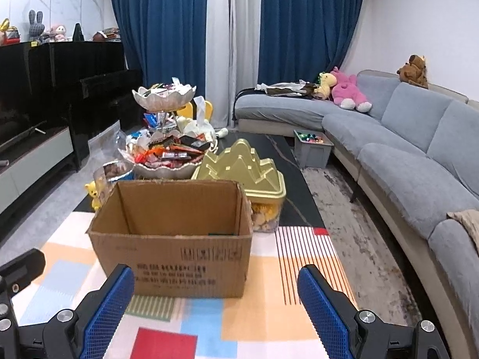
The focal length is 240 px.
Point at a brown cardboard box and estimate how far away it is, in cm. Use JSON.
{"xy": [174, 253], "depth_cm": 31.7}
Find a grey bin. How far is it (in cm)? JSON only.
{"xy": [310, 154], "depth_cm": 167.8}
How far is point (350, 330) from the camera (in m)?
0.07
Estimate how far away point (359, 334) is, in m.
0.07
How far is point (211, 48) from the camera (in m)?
2.21
